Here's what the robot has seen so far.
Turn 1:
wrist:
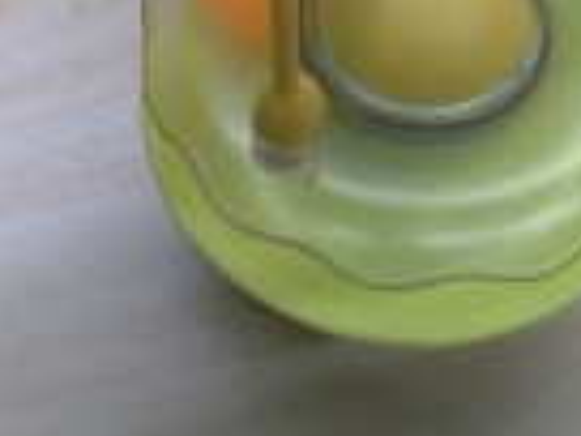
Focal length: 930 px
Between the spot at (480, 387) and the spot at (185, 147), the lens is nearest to the spot at (185, 147).
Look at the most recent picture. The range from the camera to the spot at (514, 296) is 13.7 centimeters.
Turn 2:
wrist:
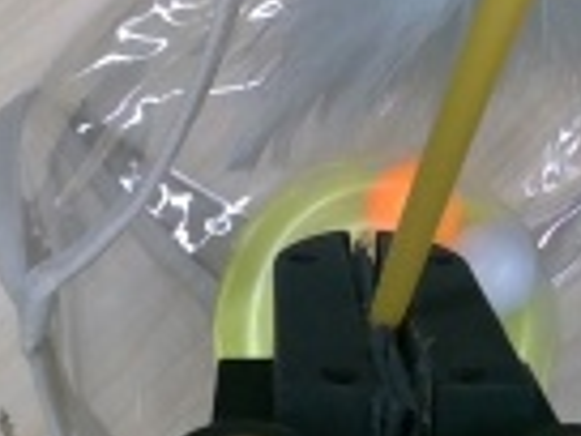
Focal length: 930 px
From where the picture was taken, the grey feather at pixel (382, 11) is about 37.2 centimeters away.
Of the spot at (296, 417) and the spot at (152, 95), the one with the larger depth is the spot at (152, 95).
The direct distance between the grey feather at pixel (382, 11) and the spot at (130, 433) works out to 19.8 centimeters.
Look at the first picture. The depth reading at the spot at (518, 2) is 13.7 centimeters.
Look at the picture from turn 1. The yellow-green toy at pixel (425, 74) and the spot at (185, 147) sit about 3.7 centimeters from each other.
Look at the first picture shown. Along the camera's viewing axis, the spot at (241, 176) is 13.6 centimeters out.
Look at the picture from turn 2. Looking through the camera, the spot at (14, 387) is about 38.0 centimeters away.
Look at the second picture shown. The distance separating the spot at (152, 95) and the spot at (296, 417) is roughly 30.6 centimeters.
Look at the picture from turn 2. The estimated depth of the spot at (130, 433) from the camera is 37.3 centimeters.
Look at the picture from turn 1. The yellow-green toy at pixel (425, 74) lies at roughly 13.2 centimeters from the camera.
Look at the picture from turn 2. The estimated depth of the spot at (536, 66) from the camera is 36.4 centimeters.
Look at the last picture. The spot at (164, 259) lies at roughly 37.4 centimeters from the camera.
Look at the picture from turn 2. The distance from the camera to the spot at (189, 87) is 37.4 centimeters.
